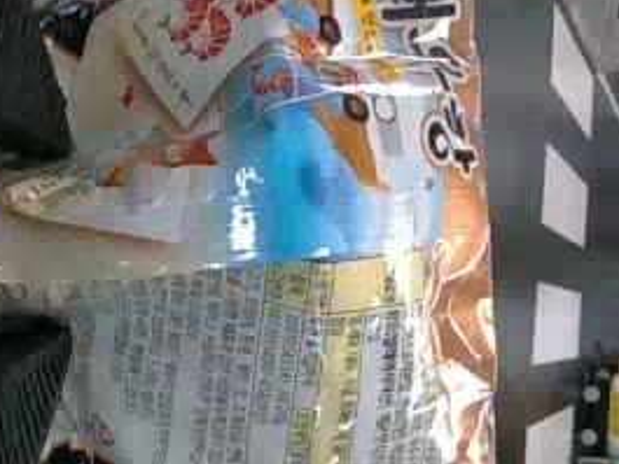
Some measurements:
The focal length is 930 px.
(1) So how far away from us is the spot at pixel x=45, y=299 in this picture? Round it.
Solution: around 17 centimetres
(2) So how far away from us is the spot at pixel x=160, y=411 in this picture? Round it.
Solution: around 17 centimetres
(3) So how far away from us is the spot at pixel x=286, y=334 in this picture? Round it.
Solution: around 17 centimetres
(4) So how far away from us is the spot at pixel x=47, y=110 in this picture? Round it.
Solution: around 17 centimetres
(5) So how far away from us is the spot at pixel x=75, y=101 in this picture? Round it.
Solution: around 19 centimetres
